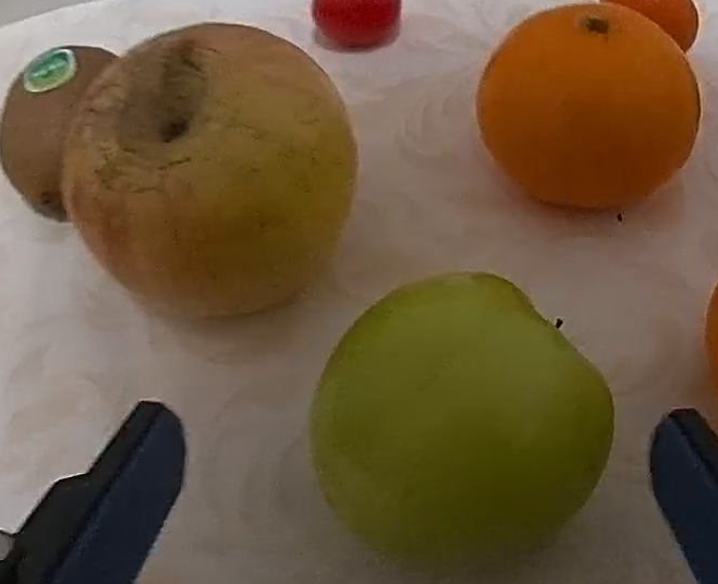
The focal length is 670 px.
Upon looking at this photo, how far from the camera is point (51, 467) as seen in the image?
0.15m

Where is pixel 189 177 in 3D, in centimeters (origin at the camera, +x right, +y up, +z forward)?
(-3.4, 2.2, 12.9)

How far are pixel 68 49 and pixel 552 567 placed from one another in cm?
20.8

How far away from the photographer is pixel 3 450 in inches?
6.20

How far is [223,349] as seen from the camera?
0.17 meters

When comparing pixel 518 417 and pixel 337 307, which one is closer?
pixel 518 417

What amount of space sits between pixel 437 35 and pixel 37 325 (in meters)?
0.17

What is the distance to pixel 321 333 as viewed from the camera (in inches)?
6.52

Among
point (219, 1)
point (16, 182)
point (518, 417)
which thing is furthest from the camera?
point (219, 1)

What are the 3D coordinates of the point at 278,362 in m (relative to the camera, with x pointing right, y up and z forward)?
(-0.020, -0.017, 0.162)

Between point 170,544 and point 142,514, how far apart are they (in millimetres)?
49

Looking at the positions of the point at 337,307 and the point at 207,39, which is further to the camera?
the point at 337,307

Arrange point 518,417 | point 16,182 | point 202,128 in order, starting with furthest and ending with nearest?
point 16,182 > point 202,128 > point 518,417

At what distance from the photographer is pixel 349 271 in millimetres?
175

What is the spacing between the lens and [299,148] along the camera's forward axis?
13.5 cm

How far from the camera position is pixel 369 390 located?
10.5cm

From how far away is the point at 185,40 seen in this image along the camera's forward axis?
14.2 centimetres

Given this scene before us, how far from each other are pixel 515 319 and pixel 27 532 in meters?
0.08

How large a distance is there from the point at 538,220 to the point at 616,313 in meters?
0.04

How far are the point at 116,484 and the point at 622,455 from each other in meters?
0.10

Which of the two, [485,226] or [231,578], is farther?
[485,226]

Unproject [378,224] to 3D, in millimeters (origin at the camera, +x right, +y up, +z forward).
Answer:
(5, 18, 183)

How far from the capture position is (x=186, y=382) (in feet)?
0.53
